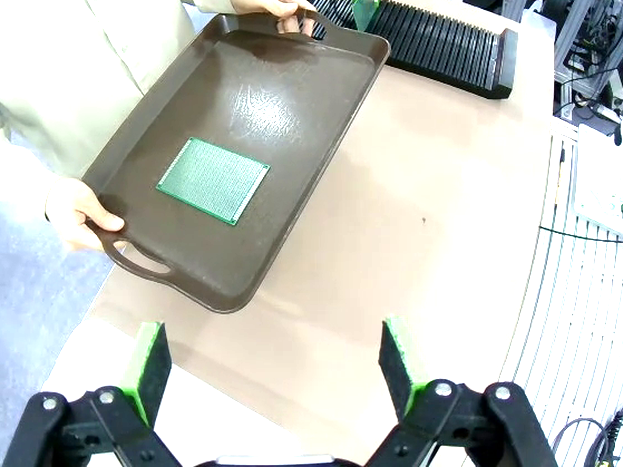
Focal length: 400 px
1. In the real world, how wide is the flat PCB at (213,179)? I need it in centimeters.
8.3 centimeters.
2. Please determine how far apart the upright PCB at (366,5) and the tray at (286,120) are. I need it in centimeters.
39.1 centimeters.
